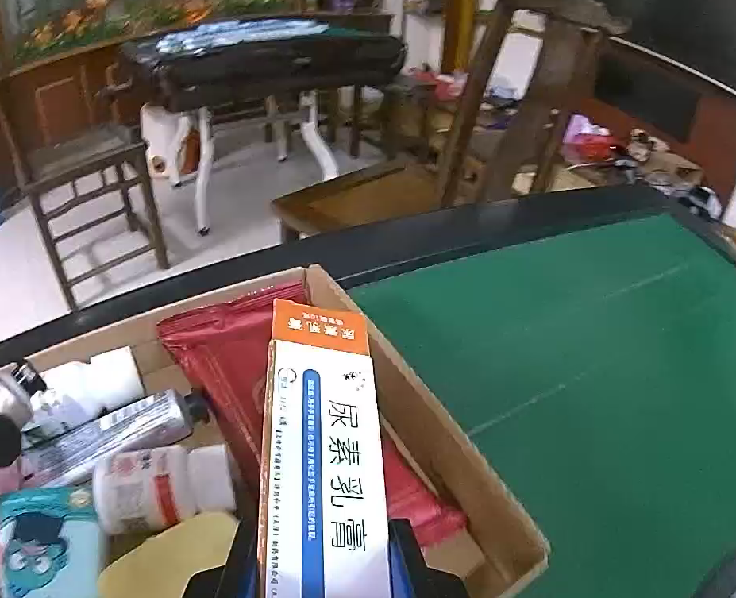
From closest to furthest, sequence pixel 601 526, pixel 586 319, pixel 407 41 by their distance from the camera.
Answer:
pixel 601 526
pixel 586 319
pixel 407 41

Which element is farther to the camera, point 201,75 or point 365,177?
point 201,75

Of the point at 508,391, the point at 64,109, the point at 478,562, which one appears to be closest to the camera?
the point at 478,562

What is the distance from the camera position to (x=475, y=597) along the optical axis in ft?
0.563

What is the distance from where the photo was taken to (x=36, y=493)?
0.160 metres

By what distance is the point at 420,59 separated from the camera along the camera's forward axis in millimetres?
2819

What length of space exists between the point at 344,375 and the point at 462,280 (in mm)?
238

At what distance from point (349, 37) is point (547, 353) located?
155.4 cm

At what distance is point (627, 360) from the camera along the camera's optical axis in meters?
0.307

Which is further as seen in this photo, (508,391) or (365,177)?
(365,177)

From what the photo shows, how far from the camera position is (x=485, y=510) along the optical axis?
182 mm

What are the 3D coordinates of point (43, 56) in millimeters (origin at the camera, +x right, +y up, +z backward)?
(-1674, 1455, -2005)

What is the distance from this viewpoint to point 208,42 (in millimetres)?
1422

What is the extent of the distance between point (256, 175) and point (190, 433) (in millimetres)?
2235

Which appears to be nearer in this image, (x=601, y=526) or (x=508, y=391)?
(x=601, y=526)

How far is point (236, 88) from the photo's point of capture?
4.654 feet

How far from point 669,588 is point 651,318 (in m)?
0.228

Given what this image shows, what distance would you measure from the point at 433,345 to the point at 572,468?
112 millimetres

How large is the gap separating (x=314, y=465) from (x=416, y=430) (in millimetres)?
116

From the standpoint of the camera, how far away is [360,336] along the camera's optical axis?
149 mm

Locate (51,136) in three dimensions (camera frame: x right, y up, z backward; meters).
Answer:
(-1.699, 1.017, -2.212)

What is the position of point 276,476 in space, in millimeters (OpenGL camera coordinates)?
(-21, -40, -104)

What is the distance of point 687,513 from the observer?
21.2cm
